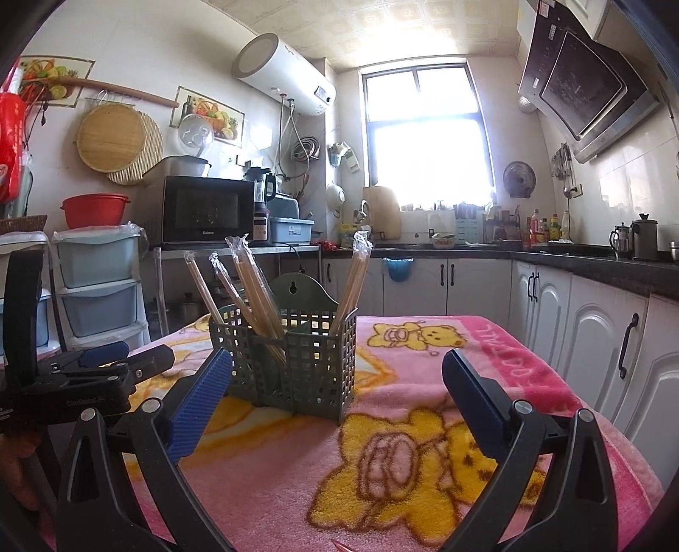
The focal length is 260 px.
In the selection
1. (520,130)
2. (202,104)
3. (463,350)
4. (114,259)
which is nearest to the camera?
(463,350)

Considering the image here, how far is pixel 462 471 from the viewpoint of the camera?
16.4 cm

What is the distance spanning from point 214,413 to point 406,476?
0.229 metres

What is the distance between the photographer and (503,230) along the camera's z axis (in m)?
1.626

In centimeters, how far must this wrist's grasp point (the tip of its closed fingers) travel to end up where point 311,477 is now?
14.5

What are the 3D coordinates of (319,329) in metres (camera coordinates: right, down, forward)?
(-0.022, 0.064, 0.330)

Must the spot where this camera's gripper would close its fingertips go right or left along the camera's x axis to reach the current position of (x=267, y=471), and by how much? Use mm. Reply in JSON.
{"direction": "left", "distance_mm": 64}

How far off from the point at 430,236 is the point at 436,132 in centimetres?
100.6

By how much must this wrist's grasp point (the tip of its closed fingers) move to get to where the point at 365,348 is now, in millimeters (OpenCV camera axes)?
(53, 95, 355)

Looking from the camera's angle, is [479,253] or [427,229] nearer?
[479,253]

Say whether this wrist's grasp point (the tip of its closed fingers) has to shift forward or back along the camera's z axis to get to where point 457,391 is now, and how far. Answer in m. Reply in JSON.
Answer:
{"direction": "back", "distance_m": 0.040}

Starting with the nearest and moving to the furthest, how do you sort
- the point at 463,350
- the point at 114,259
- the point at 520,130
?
1. the point at 463,350
2. the point at 114,259
3. the point at 520,130

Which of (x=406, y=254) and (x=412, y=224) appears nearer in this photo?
(x=406, y=254)

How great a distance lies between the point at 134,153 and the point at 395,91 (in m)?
2.378

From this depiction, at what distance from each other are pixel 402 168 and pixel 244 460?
2.368 metres

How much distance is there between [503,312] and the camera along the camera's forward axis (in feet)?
4.336

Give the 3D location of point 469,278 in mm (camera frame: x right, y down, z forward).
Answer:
(783, -5, 1401)

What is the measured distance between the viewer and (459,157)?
75.16 inches

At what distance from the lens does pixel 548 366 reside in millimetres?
294

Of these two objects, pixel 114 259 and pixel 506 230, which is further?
pixel 506 230

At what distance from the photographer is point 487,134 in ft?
5.522

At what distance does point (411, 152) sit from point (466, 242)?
953 millimetres

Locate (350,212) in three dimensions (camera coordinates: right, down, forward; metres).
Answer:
(0.121, -0.585, 2.242)

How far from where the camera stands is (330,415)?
0.267 meters

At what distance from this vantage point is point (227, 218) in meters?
0.954

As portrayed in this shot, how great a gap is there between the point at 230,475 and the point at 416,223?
212.8 cm

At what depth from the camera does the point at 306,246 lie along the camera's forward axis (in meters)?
1.735
